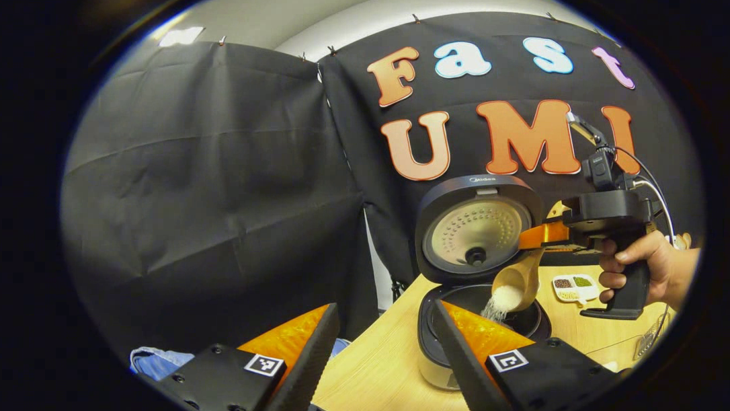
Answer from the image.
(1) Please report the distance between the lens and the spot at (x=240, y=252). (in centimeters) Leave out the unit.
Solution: 57.9
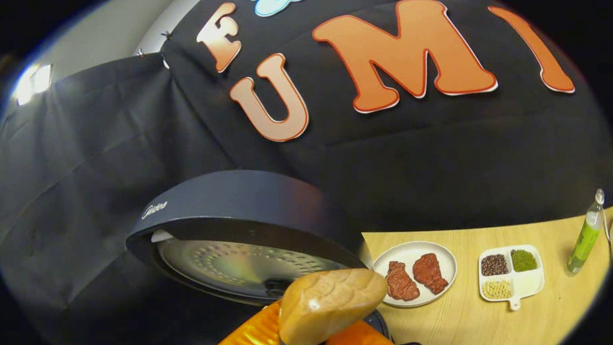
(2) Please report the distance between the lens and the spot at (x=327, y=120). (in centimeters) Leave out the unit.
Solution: 56.1
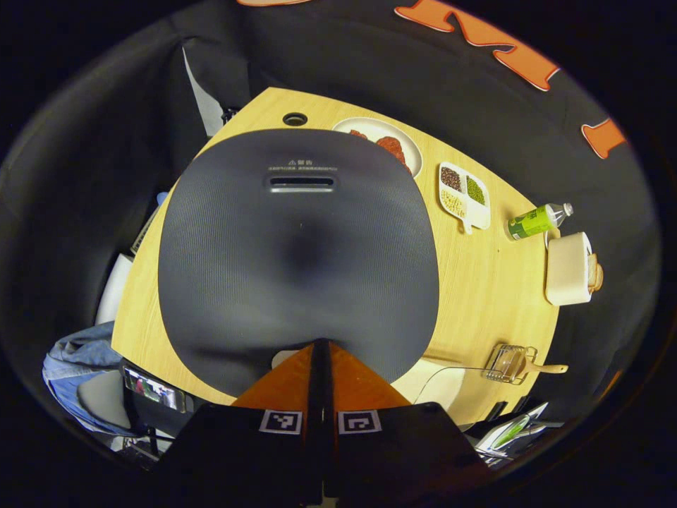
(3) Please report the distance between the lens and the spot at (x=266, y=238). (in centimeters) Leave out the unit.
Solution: 14.2
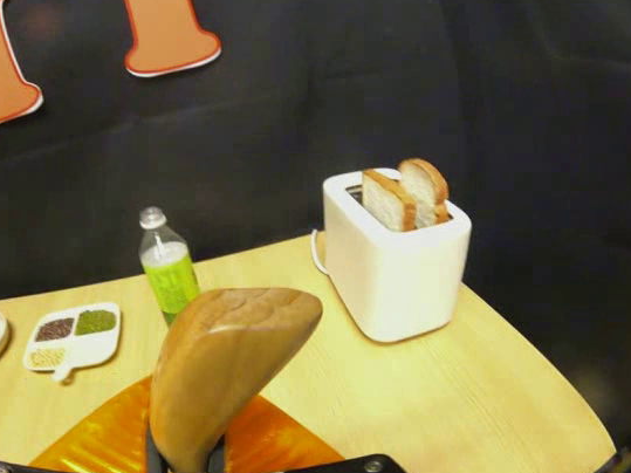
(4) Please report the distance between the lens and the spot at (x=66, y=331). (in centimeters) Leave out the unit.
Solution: 46.6
